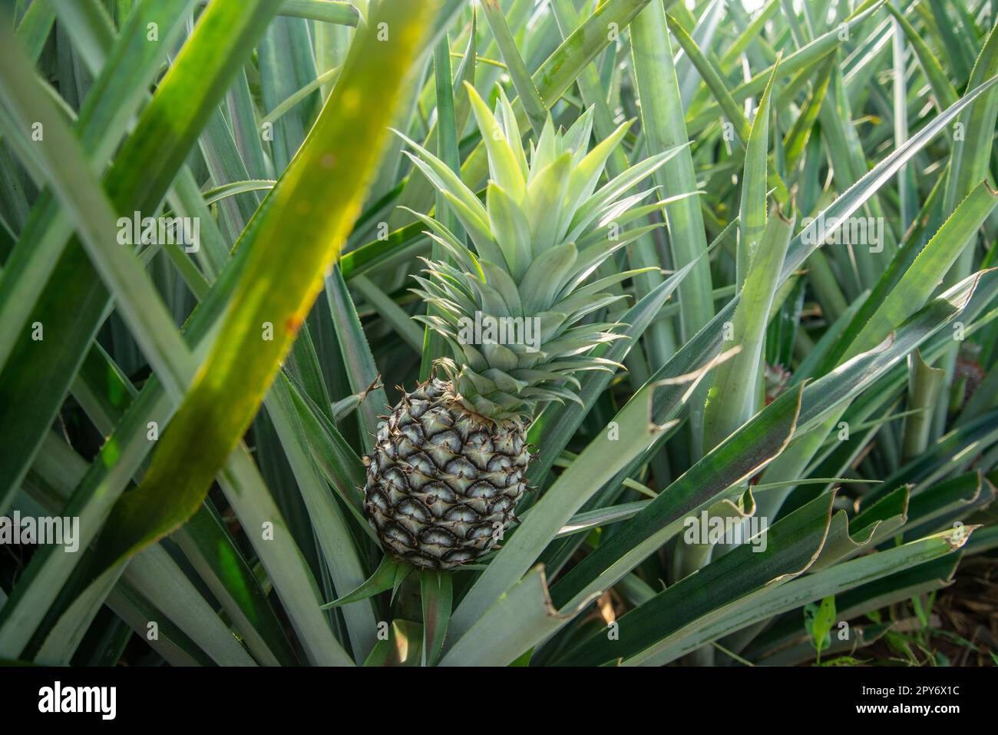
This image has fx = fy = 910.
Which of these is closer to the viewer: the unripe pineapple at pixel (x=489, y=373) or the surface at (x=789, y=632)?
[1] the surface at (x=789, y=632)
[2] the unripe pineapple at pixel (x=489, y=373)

[2] the unripe pineapple at pixel (x=489, y=373)

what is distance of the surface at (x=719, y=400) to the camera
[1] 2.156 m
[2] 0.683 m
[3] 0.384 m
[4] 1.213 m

[2] 0.683 m

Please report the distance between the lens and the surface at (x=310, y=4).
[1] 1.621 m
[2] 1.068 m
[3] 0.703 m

[3] 0.703 m

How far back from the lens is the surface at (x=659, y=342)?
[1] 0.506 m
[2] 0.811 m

[2] 0.811 m

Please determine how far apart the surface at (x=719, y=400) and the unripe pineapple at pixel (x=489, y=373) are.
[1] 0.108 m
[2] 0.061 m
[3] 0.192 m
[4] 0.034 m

[3] 0.192 m

